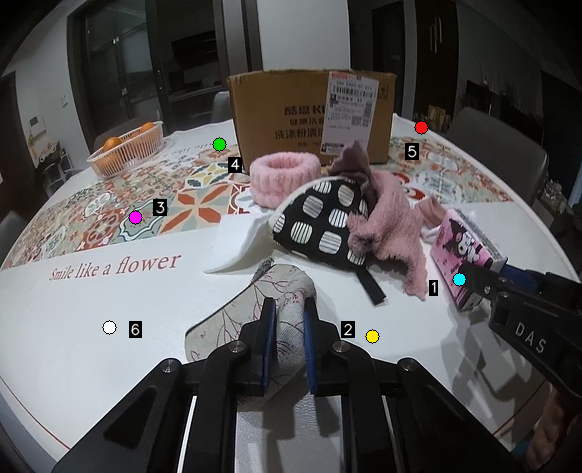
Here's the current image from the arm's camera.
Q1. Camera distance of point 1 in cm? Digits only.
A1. 13.0

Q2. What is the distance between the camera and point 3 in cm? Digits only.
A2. 27.4

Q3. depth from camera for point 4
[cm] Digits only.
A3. 45.8

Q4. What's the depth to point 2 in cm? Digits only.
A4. 14.1

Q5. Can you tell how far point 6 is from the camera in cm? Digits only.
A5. 15.0

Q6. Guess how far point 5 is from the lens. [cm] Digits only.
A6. 52.6

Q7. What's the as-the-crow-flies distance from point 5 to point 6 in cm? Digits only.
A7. 81.6

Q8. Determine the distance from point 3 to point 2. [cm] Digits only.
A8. 33.3

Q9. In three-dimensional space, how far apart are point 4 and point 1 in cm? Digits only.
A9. 50.8

